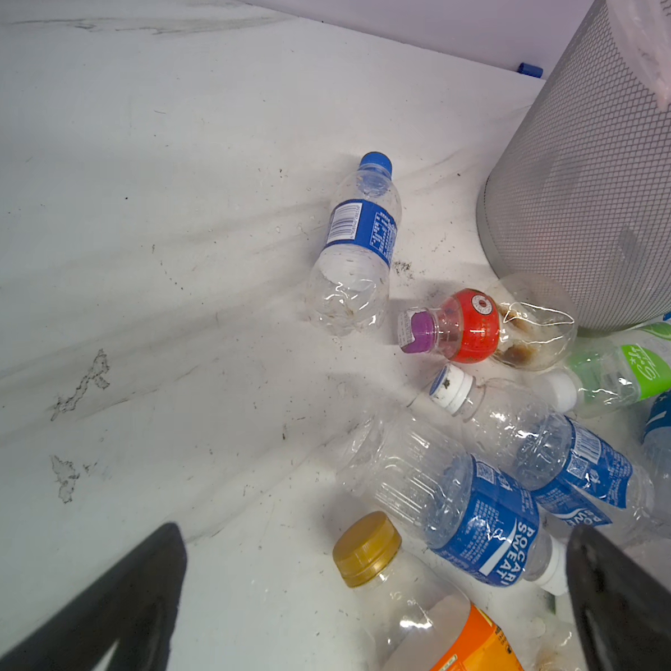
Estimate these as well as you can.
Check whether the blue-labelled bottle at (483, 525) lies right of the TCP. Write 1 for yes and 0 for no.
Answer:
1
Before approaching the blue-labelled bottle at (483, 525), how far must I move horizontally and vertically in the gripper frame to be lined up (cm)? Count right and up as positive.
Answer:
(6.5, -11.2)
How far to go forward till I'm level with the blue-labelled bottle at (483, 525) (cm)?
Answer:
9.3
